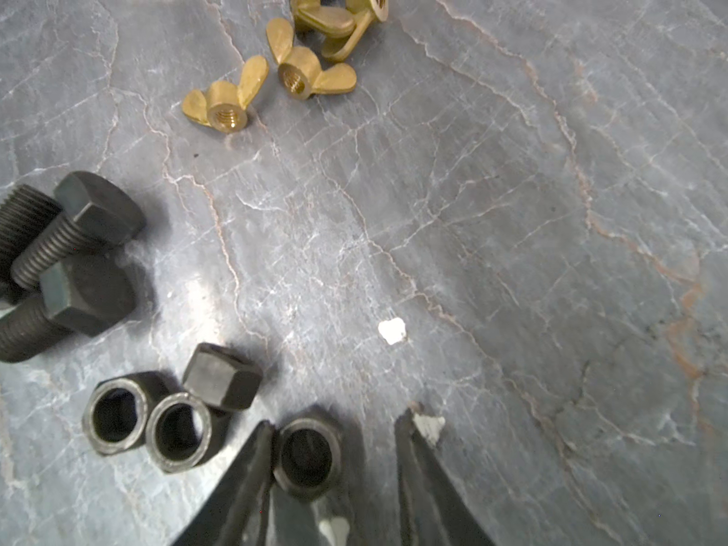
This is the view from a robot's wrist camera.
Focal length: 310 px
Work out how far the gripper fingertips are from the silver nut seen at (185, 437).
Answer: About 4.7 centimetres.
With depth held fixed, what translation aligns the gripper with the black nut seen at (222, 380)?
Answer: Left by 3.0 centimetres, up by 2.3 centimetres.
